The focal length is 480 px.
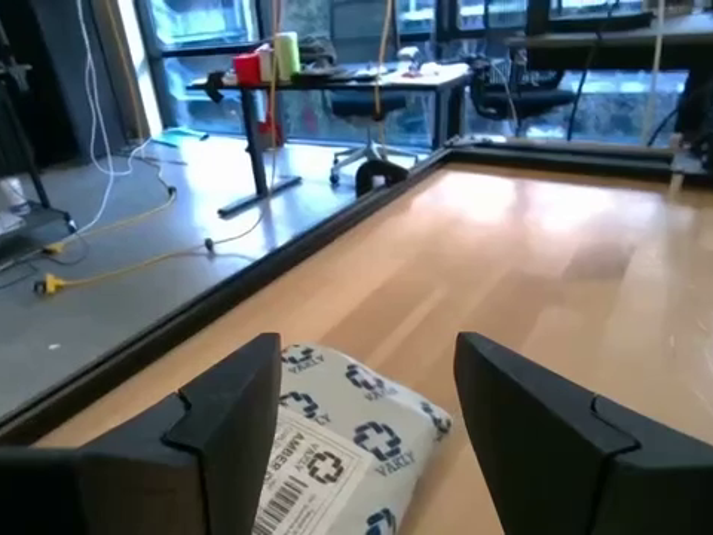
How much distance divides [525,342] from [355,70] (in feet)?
7.581

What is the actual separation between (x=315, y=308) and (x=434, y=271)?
13.3 cm

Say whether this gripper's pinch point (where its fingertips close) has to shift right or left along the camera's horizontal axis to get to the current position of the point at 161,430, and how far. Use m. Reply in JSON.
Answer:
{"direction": "left", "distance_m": 0.026}

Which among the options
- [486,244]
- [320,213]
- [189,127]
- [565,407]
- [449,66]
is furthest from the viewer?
[189,127]

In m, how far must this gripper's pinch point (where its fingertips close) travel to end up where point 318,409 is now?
0.172

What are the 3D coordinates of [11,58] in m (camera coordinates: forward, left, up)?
(2.484, 1.912, 1.159)

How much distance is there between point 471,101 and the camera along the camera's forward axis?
3.030 meters

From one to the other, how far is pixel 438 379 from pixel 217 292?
22.3cm

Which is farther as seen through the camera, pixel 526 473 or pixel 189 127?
pixel 189 127

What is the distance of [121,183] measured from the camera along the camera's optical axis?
3.878m

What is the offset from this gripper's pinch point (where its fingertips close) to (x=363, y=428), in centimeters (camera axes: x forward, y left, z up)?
(15.0, -0.3, -6.7)

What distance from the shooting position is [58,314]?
2150 millimetres

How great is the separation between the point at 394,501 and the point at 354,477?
0.022 meters

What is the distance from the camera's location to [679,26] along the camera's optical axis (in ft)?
3.142

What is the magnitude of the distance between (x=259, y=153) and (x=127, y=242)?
3.605 feet

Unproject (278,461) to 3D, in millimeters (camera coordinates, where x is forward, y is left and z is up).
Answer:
(237, 39, -97)

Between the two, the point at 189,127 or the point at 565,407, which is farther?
the point at 189,127

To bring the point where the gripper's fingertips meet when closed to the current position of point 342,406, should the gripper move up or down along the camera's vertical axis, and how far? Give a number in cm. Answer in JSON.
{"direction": "down", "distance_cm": 5.9}

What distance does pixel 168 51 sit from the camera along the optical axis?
15.095 ft

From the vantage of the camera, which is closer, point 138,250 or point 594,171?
point 594,171

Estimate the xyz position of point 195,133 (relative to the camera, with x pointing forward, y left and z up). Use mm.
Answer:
(5103, 1762, 1467)

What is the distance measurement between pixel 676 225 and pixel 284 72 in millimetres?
2330

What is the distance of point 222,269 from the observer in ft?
8.210

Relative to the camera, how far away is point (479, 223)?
0.599 meters

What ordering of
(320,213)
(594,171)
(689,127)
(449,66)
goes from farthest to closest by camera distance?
(320,213) → (449,66) → (689,127) → (594,171)

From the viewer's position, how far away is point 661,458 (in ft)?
0.189

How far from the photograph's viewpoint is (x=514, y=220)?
1.959 ft
